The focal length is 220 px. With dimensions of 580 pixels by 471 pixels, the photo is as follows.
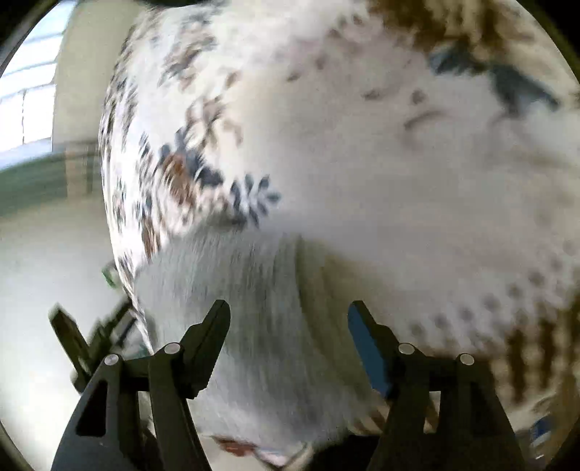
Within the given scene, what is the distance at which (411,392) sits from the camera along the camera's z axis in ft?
0.157

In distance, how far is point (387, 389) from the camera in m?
0.057

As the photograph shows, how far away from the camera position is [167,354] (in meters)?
0.065

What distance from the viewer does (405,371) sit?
0.190 feet

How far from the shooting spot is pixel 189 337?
7.8 cm

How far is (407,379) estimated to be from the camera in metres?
0.053

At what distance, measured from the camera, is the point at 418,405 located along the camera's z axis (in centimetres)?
4.2

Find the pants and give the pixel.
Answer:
(261, 326)
